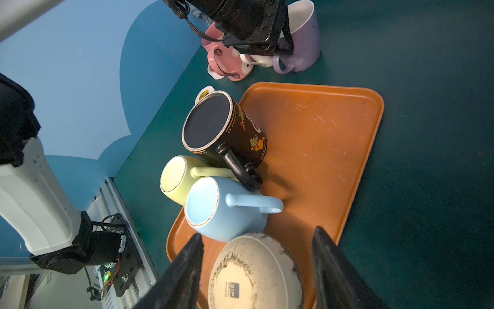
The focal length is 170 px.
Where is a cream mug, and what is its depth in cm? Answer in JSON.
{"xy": [256, 273], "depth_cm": 16.6}
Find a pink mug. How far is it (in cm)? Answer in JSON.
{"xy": [227, 61], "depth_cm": 40.7}
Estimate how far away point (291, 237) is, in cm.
24.2
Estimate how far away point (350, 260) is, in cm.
20.1
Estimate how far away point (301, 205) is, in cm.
25.3
